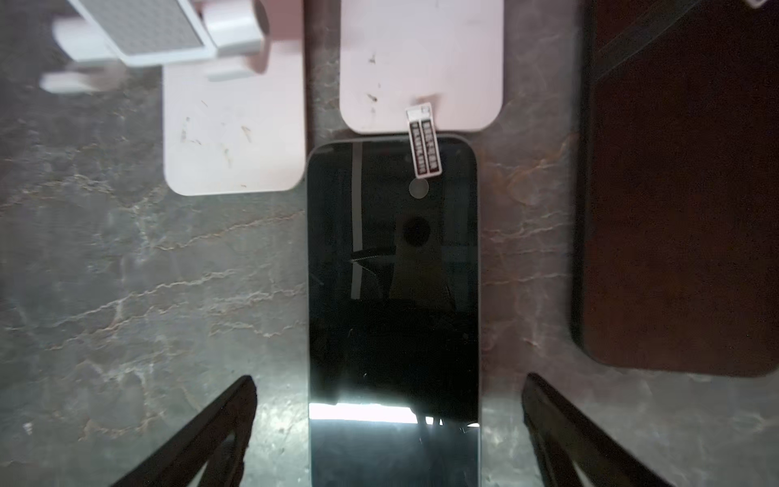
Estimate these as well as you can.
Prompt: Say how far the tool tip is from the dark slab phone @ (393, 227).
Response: That's about 5.7 centimetres.

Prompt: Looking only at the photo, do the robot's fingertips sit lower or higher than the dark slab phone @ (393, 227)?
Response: The robot's fingertips are lower in the photo.

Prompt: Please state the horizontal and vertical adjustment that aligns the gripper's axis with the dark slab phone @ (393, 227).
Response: Go 0.5 centimetres to the right and 4.0 centimetres up.

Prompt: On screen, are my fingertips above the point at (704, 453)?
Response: Yes.

